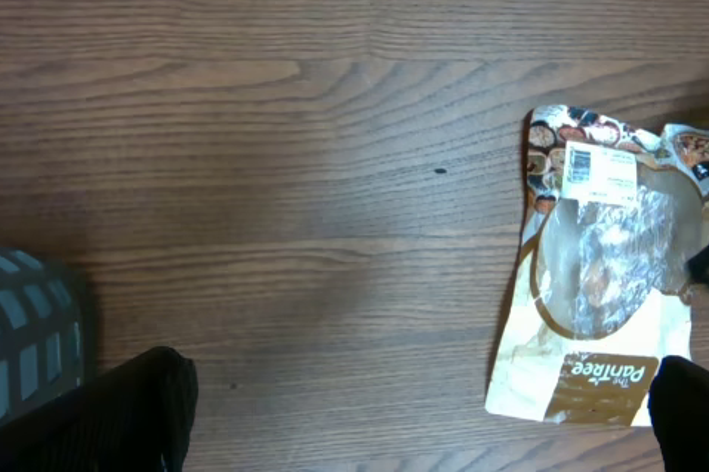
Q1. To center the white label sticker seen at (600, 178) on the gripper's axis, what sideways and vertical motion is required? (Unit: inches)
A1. right by 5.3 inches, down by 2.7 inches

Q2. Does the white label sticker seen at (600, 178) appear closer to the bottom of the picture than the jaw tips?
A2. no

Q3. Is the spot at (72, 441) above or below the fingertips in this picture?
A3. below

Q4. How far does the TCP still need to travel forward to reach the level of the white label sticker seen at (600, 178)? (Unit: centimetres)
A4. approximately 26.4 centimetres

